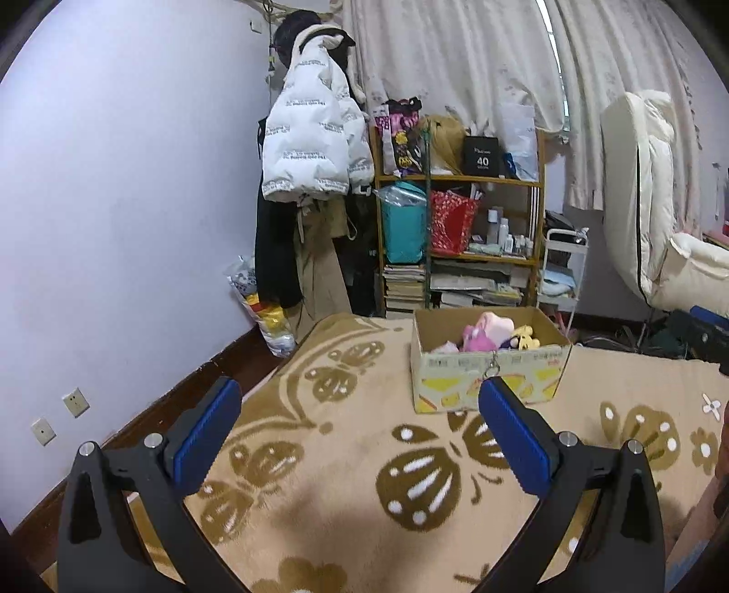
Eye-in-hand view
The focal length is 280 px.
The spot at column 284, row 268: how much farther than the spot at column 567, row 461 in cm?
105.8 centimeters
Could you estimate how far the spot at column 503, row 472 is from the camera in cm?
28.3 centimeters
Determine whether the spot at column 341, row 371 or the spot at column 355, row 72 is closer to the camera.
the spot at column 341, row 371
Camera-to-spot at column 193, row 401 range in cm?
103.2 centimeters
